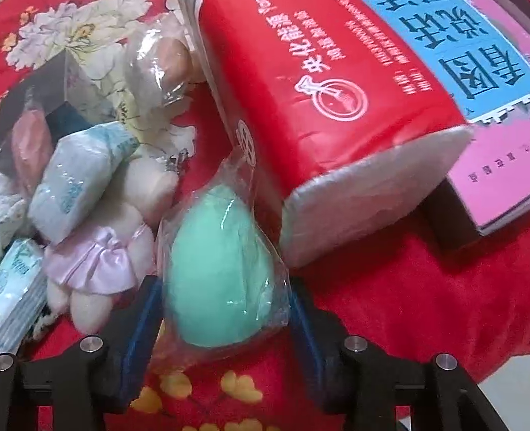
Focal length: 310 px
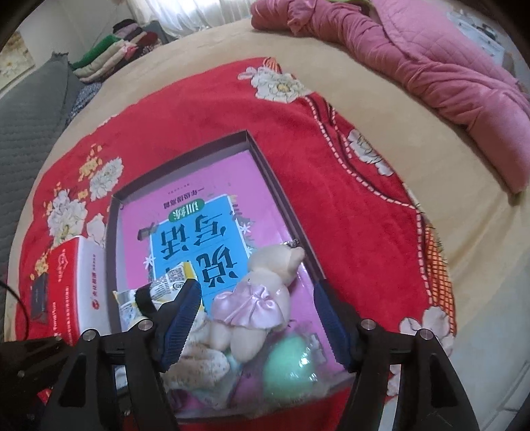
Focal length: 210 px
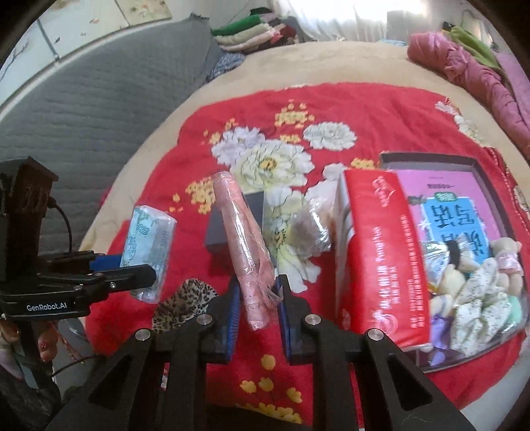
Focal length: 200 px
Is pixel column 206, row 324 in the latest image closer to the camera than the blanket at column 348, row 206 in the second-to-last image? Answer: yes
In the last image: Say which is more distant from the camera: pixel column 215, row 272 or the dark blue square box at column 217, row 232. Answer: pixel column 215, row 272
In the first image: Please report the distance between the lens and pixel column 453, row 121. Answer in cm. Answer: 8.2 cm
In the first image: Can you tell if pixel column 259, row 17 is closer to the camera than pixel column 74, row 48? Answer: yes
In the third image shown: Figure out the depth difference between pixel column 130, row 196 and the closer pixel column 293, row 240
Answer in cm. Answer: 20.4 cm
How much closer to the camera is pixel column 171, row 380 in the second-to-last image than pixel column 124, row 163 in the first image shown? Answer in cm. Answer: 5.0 cm
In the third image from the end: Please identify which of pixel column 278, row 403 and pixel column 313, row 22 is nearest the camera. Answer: pixel column 313, row 22
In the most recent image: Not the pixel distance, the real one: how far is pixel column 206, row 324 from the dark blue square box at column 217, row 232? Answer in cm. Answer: 17.4 cm
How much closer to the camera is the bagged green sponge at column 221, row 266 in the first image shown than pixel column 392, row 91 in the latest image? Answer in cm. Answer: 28.9 cm
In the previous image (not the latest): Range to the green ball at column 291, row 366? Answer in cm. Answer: 12.2 cm
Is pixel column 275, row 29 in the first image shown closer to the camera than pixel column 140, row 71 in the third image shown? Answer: yes
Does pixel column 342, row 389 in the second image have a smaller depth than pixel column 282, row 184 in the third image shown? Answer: yes
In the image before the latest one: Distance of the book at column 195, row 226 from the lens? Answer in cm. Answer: 23.7 cm
